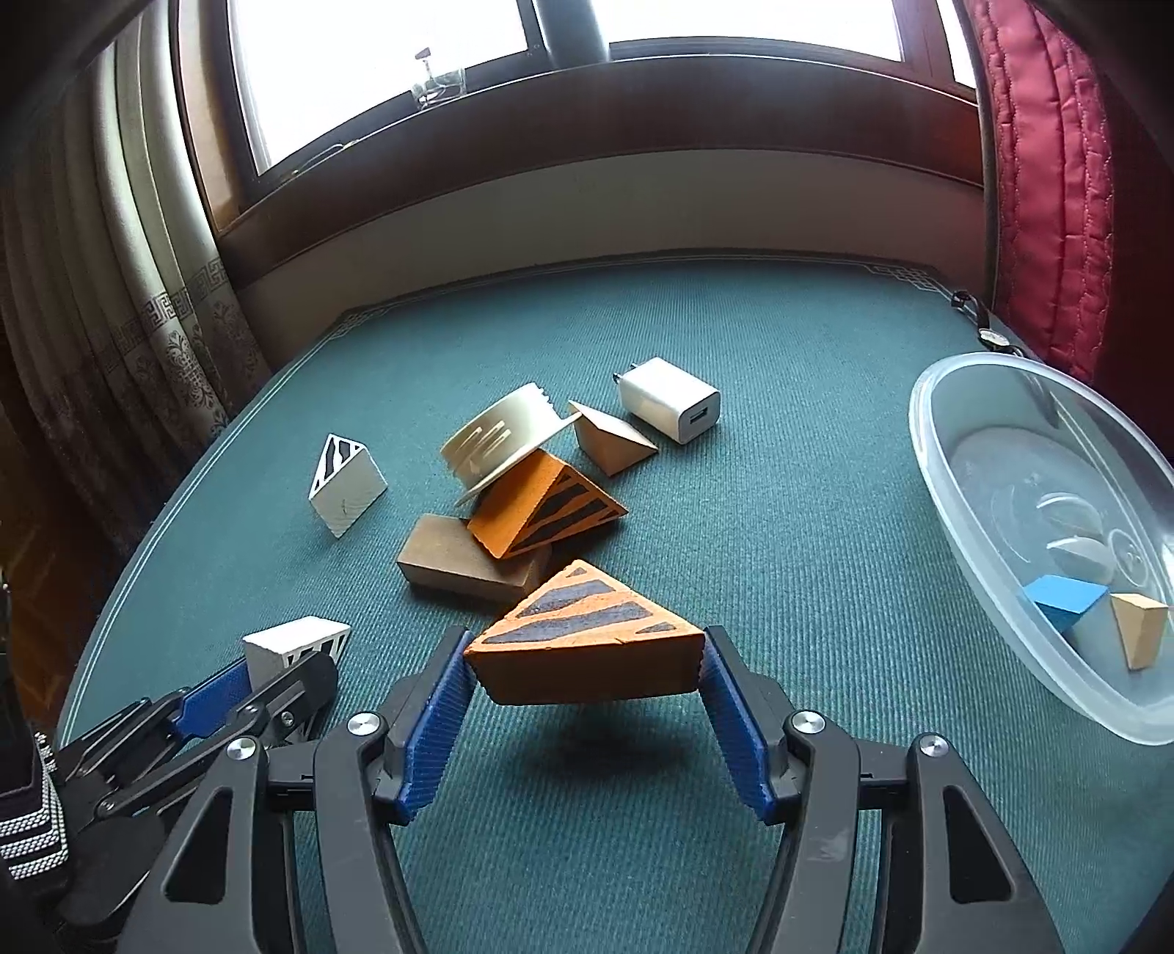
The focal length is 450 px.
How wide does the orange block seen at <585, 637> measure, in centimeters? 5.2 centimeters
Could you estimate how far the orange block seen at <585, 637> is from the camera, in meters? 0.102 meters
